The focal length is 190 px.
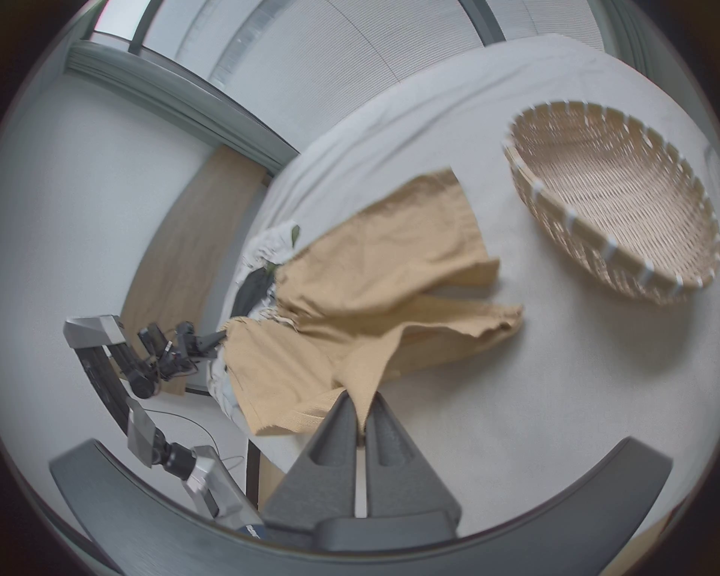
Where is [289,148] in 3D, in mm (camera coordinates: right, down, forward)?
(-467, -940, 1084)

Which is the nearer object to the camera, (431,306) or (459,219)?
(431,306)

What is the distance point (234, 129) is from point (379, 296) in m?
1.432

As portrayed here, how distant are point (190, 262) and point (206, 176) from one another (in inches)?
21.84

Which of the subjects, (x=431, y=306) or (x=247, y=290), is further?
(x=247, y=290)

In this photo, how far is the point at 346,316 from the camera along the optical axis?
25.5 centimetres

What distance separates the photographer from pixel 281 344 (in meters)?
0.276

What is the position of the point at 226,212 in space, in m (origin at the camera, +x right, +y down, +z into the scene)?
(-0.786, -0.456, 0.972)

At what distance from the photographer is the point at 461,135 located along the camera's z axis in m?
0.289

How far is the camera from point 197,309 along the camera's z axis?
2.591 feet

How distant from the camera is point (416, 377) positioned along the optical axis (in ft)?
0.696

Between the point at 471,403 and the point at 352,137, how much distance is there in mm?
850

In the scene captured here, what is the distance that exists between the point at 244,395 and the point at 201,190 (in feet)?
4.043

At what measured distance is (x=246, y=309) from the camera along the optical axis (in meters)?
0.549

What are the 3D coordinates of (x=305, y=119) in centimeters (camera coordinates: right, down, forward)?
(-33.7, -105.8, 95.0)

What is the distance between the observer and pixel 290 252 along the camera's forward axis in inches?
21.87

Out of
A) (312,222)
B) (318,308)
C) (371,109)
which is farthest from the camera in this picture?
(371,109)

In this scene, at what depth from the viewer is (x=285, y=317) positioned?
0.380m

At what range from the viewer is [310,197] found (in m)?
0.611

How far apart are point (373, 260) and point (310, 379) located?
190 millimetres

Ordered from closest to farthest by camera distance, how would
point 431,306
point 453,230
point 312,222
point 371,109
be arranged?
1. point 431,306
2. point 453,230
3. point 312,222
4. point 371,109

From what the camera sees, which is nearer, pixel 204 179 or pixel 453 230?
pixel 453 230

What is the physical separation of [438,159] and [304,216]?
1.398 ft
